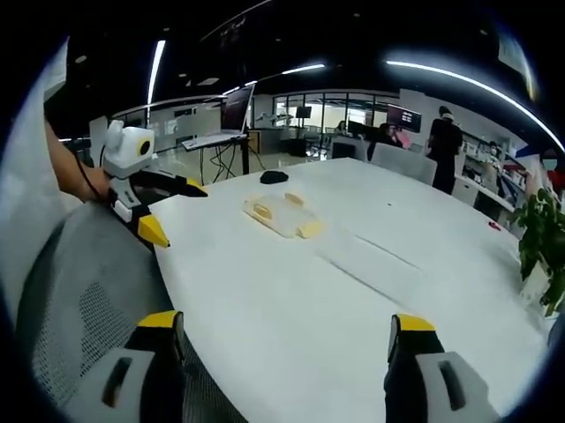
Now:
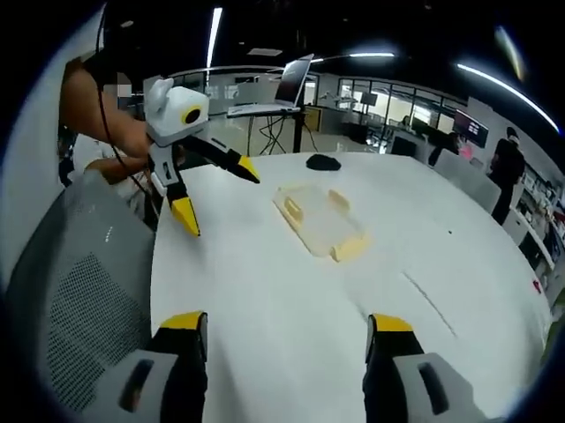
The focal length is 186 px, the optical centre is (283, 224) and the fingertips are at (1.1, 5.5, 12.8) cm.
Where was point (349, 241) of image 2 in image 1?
[310, 224]
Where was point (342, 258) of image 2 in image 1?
[308, 235]
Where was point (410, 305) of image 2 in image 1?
[371, 257]
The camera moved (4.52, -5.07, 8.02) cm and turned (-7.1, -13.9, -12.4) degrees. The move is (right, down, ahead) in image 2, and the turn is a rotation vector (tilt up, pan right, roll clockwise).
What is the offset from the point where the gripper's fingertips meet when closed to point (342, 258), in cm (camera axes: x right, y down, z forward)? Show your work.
In image 1: (308, 235)
Lens distortion: small
Without the rotation = (308, 235) rotated by (7.1, 13.9, 12.4) degrees = (355, 222)
Disparity in y = 222 − 258 = -36 px
Pixels from centre = 222 − 224 = -2 px
Depth = (focal length × move down − pixels from centre × move ahead) / disparity = (186 × (-5.07) − (-2) × 8.02) / (-36) = (-943.02 − (-16.04)) / (-36) = -926.98 / (-36) = 25.7 cm
Right of the camera ≈ 8.6 cm
Down from the camera ≈ 5.0 cm
Offset = (right, down, depth) − fingertips = (8.6, 5.0, 25.7) − (1.1, 5.5, 12.8) = (7.5, -0.5, 12.9) cm
If I closed now, would that point be between the fingertips? no
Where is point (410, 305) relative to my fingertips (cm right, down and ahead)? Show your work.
In image 1: (371, 257)
Lens distortion: too large to triangulate
Depth by eye ≈ 19.1 cm
Right of the camera ≈ 17.1 cm
Down from the camera ≈ 10.9 cm
Offset = (right, down, depth) − fingertips = (17.1, 10.9, 19.1) − (1.1, 5.5, 12.8) = (16.0, 5.4, 6.3) cm
If I closed now, would that point be between the fingertips? no
